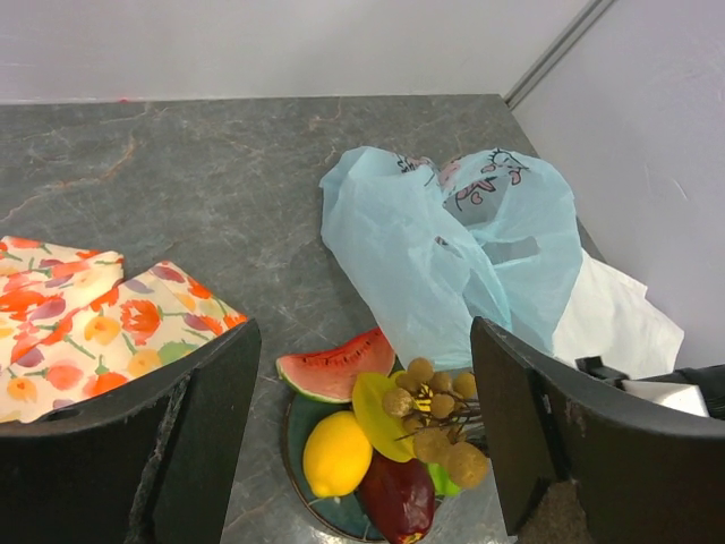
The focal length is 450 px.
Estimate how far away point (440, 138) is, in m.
0.822
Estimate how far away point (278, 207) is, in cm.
60.5
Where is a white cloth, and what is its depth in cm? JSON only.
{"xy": [610, 322], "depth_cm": 76.1}
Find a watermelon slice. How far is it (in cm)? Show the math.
Location: (323, 374)
Edges: (332, 349), (348, 401)
Size in pixels = √((348 - 332)² + (401 - 349)²) = 54 px
Actual size ≈ 5.8 cm
Distance = focal length × actual size / size in pixels = 450 × 5.8 / 54 = 48.3 cm
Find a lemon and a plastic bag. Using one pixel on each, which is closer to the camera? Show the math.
Lemon: pixel (338, 450), depth ≈ 43.0 cm
Plastic bag: pixel (469, 238), depth ≈ 48.7 cm
Depths: 43.0 < 48.7
Closer: lemon
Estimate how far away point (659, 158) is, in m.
0.797
